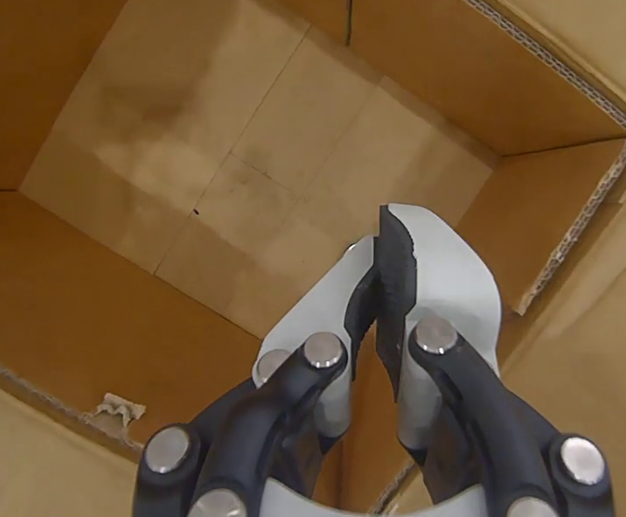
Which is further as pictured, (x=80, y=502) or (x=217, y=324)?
(x=217, y=324)

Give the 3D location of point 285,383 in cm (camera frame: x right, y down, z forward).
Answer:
(-0.5, 2.4, 8.2)

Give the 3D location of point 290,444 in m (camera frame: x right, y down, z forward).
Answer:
(-0.004, 0.034, 0.079)

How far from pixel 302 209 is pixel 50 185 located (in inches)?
7.16

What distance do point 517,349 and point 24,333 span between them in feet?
0.736

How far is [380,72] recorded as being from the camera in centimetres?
29.5

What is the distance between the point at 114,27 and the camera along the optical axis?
1.002 feet

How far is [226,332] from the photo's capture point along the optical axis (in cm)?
32.6

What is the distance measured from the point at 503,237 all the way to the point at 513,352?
82mm

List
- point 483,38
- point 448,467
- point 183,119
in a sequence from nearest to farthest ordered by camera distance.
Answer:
1. point 448,467
2. point 483,38
3. point 183,119

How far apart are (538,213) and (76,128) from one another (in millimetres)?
316

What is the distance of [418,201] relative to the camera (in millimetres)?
313

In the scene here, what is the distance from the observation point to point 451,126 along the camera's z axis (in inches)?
11.88

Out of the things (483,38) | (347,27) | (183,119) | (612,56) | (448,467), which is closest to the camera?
(448,467)

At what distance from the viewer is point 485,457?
6.5cm

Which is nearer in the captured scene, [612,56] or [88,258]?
[612,56]

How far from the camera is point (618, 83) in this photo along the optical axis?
0.446 ft

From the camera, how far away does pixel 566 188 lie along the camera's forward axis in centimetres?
18.1

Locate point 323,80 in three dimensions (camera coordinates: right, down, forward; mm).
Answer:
(6, -131, 304)

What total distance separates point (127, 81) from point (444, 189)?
24.3 cm

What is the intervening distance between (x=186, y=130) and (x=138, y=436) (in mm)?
208

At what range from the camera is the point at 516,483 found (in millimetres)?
59
